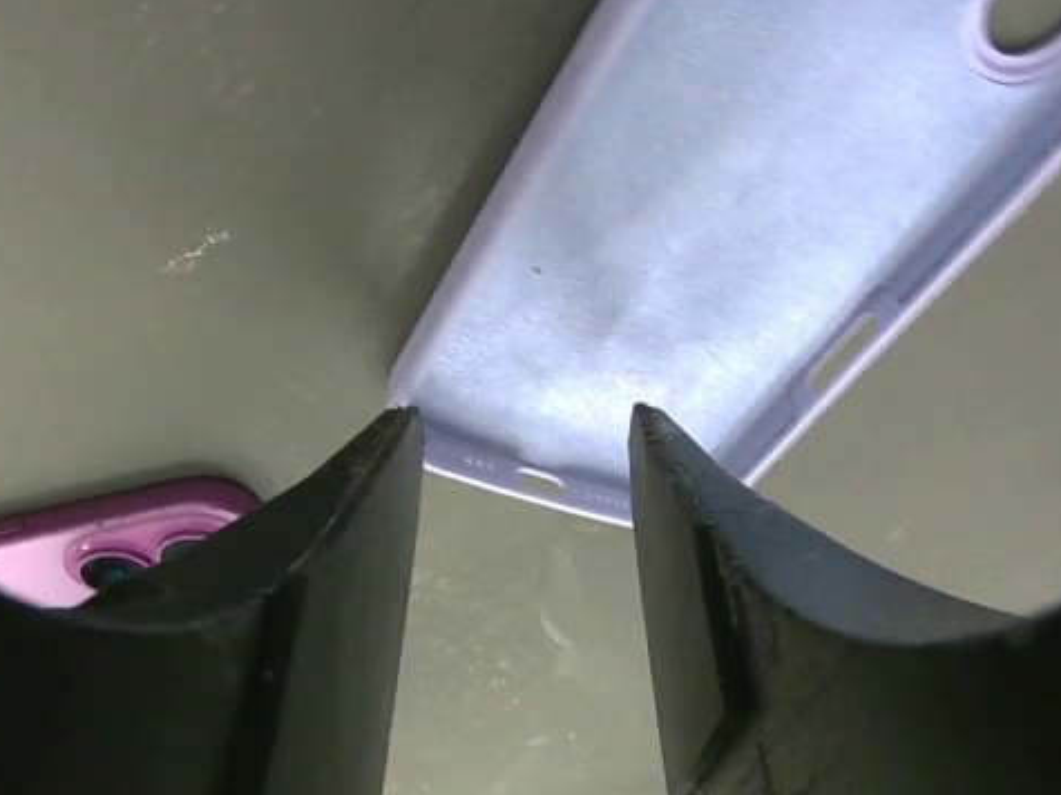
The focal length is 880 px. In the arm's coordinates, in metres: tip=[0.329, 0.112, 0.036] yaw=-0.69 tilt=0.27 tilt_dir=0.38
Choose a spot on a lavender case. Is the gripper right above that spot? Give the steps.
Lavender case: at (805, 103)
Spot straight below the gripper: (509, 357)
Offset right in the image ≈ 0.047 m
Offset up in the image ≈ 0.049 m
Image right, in the arm's axes = (cos(yaw), sin(yaw)) = (cos(-0.69), sin(-0.69)) = (0.771, -0.637)
Image up, in the arm's axes = (-sin(yaw), cos(yaw)) = (0.637, 0.771)
Move = offset right × image right + offset up × image up = 0.047 × (0.771, -0.637) + 0.049 × (0.637, 0.771) = (0.067, 0.008) m
New position = tip + move = (0.329, 0.112) + (0.067, 0.008) = (0.396, 0.120) m
Distance to move = √(0.067² + 0.008²) = 0.067 m
Lined up (within 0.02 m)? 0.067 ≥ 0.02, so no
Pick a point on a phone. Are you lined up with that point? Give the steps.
Phone: at (50, 557)
Spot straight below the gripper: (509, 357)
Offset right in the image ≈ -0.098 m
Offset up in the image ≈ -0.043 m
Image right, in the arm's axes = (cos(yaw), sin(yaw)) = (cos(-0.69), sin(-0.69)) = (0.771, -0.637)
Image up, in the arm's axes = (-sin(yaw), cos(yaw)) = (0.637, 0.771)
Move = offset right × image right + offset up × image up = -0.098 × (0.771, -0.637) + (-0.043) × (0.637, 0.771) = (-0.103, 0.029) m
New position = tip + move = (0.329, 0.112) + (-0.103, 0.029) = (0.226, 0.141) m
Distance to move = √((-0.103)² + 0.029²) = 0.107 m
Lined up (within 0.02 m)? 0.107 ≥ 0.02, so no
